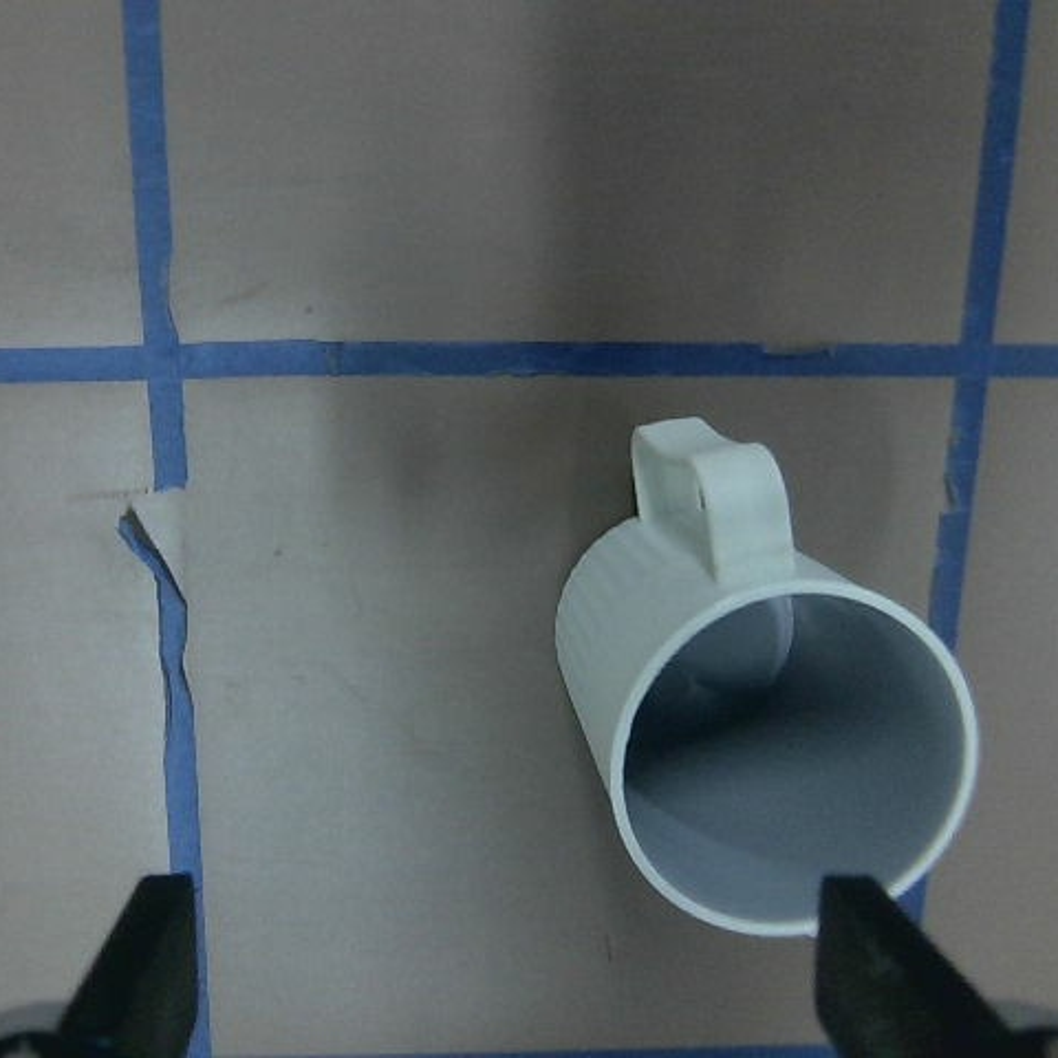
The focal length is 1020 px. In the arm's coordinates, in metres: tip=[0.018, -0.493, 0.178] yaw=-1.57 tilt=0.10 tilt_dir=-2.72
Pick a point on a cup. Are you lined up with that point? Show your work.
Cup: at (779, 721)
Spot straight below the gripper: (442, 615)
Gap right in the image: about 0.099 m
Gap up in the image: about -0.030 m
Image right, in the arm's axes = (cos(yaw), sin(yaw)) = (cos(-1.57), sin(-1.57)) = (0.001, -1.000)
Image up, in the arm's axes = (-sin(yaw), cos(yaw)) = (1.000, 0.001)
Move = gap right * image right + gap up * image up = 0.099 * (0.001, -1.000) + (-0.030) * (1.000, 0.001) = (-0.030, -0.099) m
New position = tip + move = (0.018, -0.493) + (-0.030, -0.099) = (-0.012, -0.592) m
Distance to move = sqrt((-0.030)^2 + (-0.099)^2) = 0.103 m
Lined up (within 0.02 m)? 0.103 >= 0.02, so no
